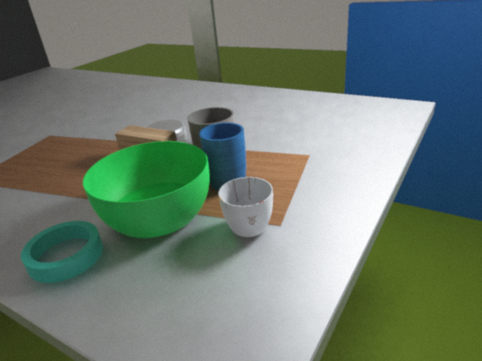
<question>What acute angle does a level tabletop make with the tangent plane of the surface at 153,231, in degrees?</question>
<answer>~62 deg</answer>
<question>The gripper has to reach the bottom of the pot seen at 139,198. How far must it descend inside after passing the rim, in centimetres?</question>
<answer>~6.9 centimetres</answer>
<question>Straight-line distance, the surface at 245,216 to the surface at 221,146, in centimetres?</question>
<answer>~13.7 centimetres</answer>
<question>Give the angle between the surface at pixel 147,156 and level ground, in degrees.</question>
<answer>~84 deg</answer>
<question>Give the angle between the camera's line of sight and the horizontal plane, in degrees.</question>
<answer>~31 deg</answer>
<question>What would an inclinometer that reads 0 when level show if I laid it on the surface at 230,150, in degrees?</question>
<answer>~89 deg</answer>
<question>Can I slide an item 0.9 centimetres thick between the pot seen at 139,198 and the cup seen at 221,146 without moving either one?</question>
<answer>no</answer>
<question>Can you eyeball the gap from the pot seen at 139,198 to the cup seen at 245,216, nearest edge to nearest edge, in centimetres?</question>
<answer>~2.8 centimetres</answer>
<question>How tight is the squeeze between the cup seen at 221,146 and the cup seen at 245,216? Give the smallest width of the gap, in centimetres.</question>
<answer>~5.9 centimetres</answer>
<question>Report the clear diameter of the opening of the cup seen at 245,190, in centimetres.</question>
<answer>~7.0 centimetres</answer>
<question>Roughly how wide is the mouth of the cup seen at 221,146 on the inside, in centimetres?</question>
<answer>~6.3 centimetres</answer>
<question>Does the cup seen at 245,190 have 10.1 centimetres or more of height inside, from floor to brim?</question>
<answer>no</answer>
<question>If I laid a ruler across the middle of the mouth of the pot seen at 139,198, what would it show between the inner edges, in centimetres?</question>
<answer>~17.6 centimetres</answer>
